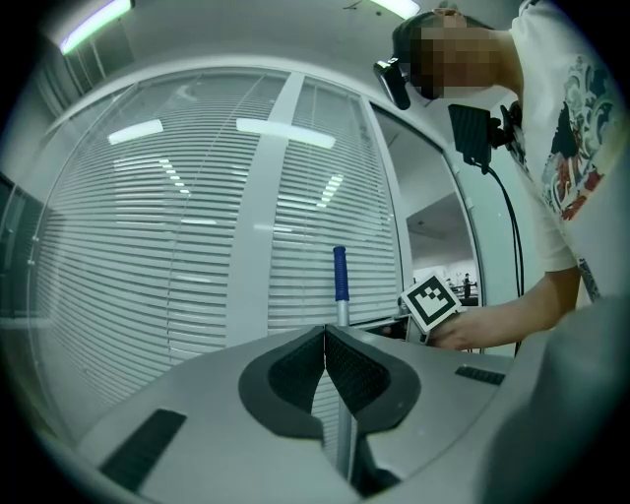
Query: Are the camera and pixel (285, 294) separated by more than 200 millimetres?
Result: yes
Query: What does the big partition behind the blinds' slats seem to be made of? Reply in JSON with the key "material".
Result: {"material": "glass"}
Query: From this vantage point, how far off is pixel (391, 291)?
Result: 441 millimetres
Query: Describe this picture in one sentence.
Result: A fisheye view over a gripper with dark jaws shows a person in a patterned white shirt leaning in on the right, with a black-and-white square marker near their hand and a large window with blinds behind.
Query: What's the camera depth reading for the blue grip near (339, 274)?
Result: 330 millimetres
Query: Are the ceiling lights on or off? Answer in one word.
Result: On
